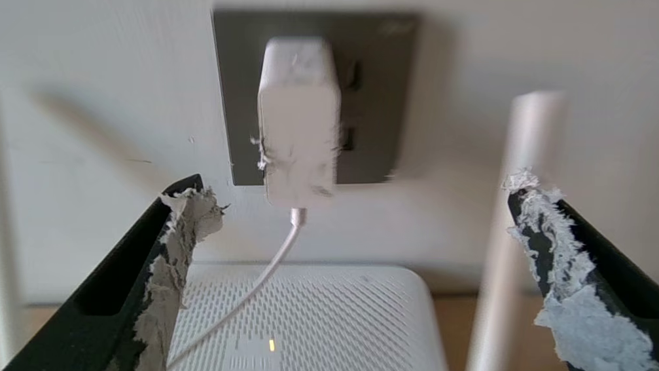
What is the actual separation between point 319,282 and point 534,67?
0.173 meters

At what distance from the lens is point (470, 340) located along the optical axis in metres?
0.264

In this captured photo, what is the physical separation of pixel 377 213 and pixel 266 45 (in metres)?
0.129

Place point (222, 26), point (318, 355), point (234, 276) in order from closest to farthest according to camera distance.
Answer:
point (222, 26) < point (318, 355) < point (234, 276)

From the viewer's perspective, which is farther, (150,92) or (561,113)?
(561,113)

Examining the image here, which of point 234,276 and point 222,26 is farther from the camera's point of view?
point 234,276

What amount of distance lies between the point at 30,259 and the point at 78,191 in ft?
0.230

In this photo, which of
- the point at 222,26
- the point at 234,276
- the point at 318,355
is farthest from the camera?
the point at 234,276

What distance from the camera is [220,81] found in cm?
20.2

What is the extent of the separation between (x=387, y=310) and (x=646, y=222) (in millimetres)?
198

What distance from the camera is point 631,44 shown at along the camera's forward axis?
228 mm

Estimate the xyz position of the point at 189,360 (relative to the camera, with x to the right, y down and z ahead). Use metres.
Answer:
(-0.078, 0.096, 0.228)

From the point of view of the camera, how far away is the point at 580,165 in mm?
267

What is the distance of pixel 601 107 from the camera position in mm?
246

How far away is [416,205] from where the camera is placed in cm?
27.3

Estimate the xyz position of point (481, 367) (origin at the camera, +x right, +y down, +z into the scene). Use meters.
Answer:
(0.088, 0.105, 0.240)

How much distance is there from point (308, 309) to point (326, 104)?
14.1cm

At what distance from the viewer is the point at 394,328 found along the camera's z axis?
239mm

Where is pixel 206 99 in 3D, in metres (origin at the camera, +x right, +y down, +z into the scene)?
(-0.063, -0.043, 0.217)

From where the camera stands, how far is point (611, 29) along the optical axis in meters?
0.222

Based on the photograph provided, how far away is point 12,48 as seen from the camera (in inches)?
7.73

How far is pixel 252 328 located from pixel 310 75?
0.504 ft

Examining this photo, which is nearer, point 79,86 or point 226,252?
point 79,86
